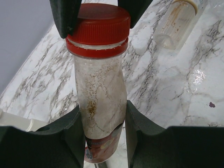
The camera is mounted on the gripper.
Q: Camera distance of the red cap at (99,26), in centimetres? Digits only.
A: 7
Q: In three-dimensional space, how far apart are the spot at (177,123) and the red cap at (99,26), in centimetres? Digits only.
A: 23
Q: Is the spot at (87,10) nearer the camera than the spot at (169,61), or is it the reverse?
A: spot at (87,10)
Q: What's the length of the vector from the spot at (211,116) to the spot at (151,12), in centimetres? Digits only.
A: 27
Q: From where this photo was taken, how far away is the spot at (126,115), in centimetres? Digits only.
A: 10
Q: Checking: how far is the spot at (179,24) from my camera right now, in centimetres? Digits only.
A: 25
Q: Report the depth difference of the spot at (151,12) with respect to the spot at (177,123). [centimetres] Digits only.
A: 10
